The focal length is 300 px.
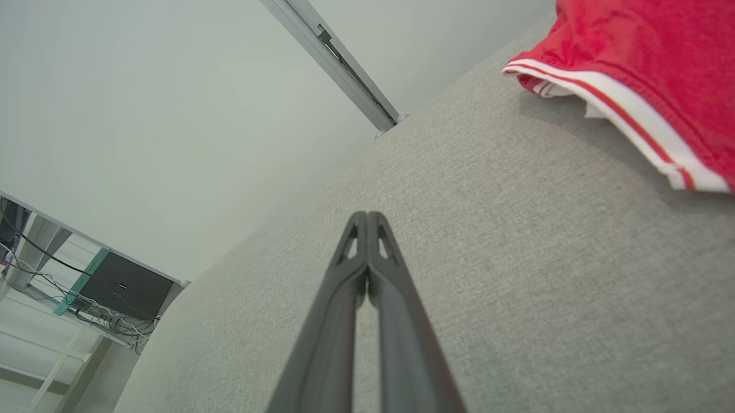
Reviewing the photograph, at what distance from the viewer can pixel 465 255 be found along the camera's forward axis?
193 millimetres

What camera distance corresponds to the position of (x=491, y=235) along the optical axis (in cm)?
18.9

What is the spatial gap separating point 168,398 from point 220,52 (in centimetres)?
62.6

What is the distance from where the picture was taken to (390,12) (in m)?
0.563

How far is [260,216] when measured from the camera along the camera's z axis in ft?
3.024

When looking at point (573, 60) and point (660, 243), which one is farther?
point (573, 60)

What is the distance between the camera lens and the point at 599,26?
16.5 centimetres

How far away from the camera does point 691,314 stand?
0.110m

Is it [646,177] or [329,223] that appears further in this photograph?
[329,223]

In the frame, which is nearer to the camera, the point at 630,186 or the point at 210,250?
the point at 630,186

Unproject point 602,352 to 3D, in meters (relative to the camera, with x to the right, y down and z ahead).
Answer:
(0.102, 0.063, 0.123)

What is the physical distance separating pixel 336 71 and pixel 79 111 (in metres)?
0.650

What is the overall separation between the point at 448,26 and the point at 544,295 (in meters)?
0.593

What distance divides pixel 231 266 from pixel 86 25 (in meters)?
0.595

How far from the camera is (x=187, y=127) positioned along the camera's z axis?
73.1 cm

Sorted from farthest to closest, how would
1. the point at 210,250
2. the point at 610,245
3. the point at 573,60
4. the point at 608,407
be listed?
the point at 210,250 > the point at 573,60 > the point at 610,245 > the point at 608,407

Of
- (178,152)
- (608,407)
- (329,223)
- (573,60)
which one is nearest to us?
(608,407)

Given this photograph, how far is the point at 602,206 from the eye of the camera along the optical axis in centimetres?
15.5

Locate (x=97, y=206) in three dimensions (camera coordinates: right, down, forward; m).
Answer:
(-0.852, 0.000, 0.908)

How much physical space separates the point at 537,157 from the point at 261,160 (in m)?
0.718

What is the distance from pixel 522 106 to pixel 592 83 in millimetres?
95

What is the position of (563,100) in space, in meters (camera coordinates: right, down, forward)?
(0.148, -0.080, 0.217)

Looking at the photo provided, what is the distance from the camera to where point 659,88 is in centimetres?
12.9
